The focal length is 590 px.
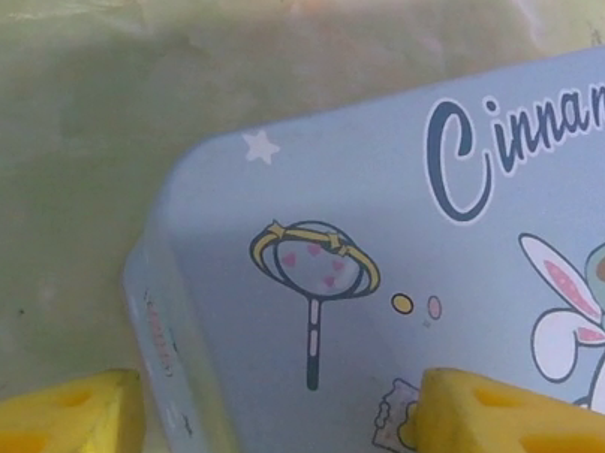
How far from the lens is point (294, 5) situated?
19.8cm

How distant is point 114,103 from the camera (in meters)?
0.164

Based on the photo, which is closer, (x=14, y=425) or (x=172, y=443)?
(x=14, y=425)

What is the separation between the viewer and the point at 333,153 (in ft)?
0.335

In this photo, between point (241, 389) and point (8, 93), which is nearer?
point (241, 389)

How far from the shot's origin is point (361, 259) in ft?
0.322

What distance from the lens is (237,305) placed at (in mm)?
89

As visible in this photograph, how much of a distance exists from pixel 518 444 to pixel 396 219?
0.137 ft

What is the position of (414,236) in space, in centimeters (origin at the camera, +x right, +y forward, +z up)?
(1.9, 10.3, -0.2)

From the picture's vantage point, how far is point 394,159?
0.106m

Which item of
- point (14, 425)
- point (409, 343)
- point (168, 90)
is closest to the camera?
point (14, 425)

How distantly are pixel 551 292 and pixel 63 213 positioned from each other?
4.60 inches

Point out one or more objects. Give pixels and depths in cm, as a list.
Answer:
- blue tin [467,269]: 10.6 cm

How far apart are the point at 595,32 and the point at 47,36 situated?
22.8 cm

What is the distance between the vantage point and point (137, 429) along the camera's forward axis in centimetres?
9.4

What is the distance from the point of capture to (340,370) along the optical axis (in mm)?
92

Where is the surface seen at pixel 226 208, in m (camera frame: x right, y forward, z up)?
(-0.012, 0.091, 0.003)
